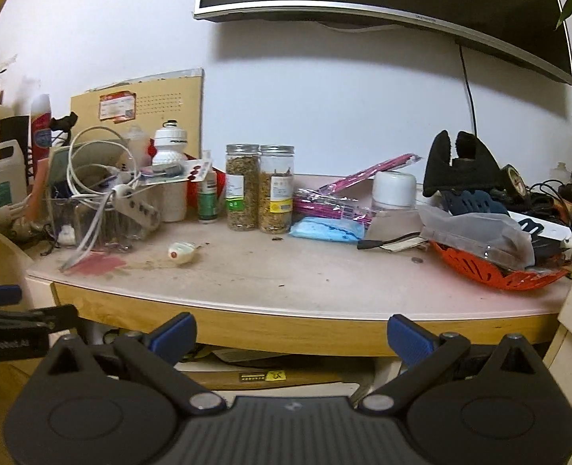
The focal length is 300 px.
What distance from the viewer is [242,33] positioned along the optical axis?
21.85 inches

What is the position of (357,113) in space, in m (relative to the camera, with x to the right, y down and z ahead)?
(0.153, -0.259, 0.590)

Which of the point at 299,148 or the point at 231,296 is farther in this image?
the point at 299,148

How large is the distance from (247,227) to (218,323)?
243 mm

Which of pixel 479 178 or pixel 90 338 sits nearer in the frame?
pixel 479 178

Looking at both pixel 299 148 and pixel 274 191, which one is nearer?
pixel 274 191

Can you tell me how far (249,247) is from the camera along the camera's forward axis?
0.436 metres

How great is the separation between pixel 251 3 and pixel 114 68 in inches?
15.79

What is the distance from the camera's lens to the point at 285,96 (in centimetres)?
59.4

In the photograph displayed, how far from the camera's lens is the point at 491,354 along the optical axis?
7.1cm

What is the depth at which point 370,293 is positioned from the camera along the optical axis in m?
0.311

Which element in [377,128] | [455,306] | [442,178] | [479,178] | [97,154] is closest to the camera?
[455,306]

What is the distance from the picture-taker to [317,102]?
0.592 metres

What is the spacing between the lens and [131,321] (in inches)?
11.90

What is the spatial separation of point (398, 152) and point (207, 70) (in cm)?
47.0

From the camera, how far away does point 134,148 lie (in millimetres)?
519

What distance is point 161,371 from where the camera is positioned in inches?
2.56

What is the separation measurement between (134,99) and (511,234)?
29.85 inches

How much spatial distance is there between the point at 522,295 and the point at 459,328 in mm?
135

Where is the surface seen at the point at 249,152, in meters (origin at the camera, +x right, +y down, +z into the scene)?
(-0.060, -0.133, 0.473)

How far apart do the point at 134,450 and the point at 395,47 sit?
72.6cm

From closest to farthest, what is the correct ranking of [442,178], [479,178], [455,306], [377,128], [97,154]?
[455,306] → [479,178] → [442,178] → [97,154] → [377,128]

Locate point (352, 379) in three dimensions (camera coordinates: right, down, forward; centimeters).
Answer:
(9.5, 21.0, 37.8)
